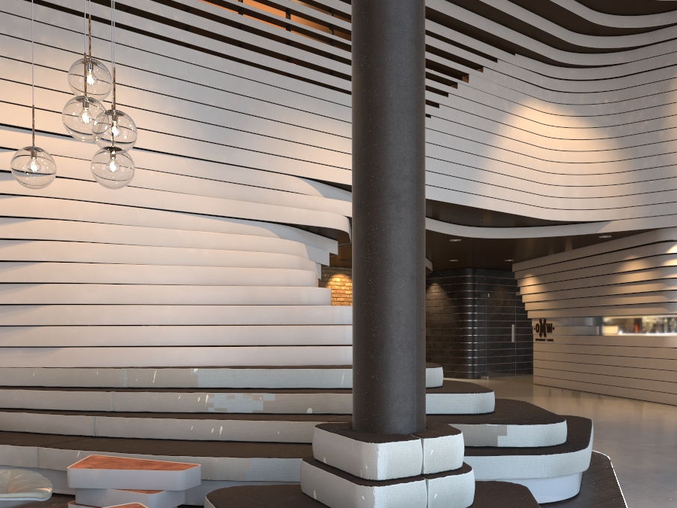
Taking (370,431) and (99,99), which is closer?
(99,99)

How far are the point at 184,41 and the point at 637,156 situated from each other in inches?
274

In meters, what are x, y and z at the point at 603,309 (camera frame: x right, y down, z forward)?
(4.81, 1.01, 11.98)

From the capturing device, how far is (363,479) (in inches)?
115

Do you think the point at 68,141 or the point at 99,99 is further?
the point at 68,141

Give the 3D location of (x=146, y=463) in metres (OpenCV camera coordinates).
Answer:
(-1.23, 1.34, 4.11)

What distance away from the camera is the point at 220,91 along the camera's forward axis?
6.83 m

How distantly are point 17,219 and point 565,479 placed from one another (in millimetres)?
4784

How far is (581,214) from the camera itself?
34.2 feet

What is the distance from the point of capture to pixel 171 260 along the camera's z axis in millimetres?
6096

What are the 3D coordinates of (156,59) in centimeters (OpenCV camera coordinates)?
(-169, -178, 643)

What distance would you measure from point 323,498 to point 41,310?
354cm

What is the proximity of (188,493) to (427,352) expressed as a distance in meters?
12.9

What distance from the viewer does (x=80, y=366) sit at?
556 cm

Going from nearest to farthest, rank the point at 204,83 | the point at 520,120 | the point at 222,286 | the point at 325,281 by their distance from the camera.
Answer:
the point at 222,286
the point at 204,83
the point at 520,120
the point at 325,281

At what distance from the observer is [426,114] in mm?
8802

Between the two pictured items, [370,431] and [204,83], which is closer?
[370,431]

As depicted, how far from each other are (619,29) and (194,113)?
6.82 meters

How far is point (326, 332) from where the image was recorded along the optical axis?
5.82m

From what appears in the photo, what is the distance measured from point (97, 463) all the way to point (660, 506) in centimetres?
378

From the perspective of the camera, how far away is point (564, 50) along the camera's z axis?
34.3 ft

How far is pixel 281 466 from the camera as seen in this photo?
4.27 metres

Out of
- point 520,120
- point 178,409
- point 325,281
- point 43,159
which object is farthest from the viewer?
point 325,281
